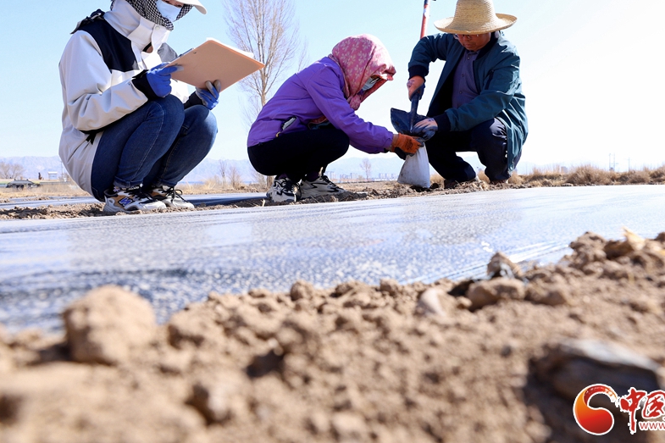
How far off is the clipboard seen at 213,65 from the dark trousers seen at 152,146 in feet? -> approx. 1.3 feet
How far off is the gray sneaker seen at 130,202 from the wide-brim straw hat seen at 475,15 in feet? -> approx. 5.7 feet
How far off is the woman in white jacket seen at 134,92 from the spot at 107,177 in feet? -> approx. 1.1 feet
How far off is the spot at 382,383 from the spot at 115,156 in feet? -> approx. 5.2 feet
What's the range from the camera to the clipboard seen at 213,65 in feet? -> approx. 6.7 feet
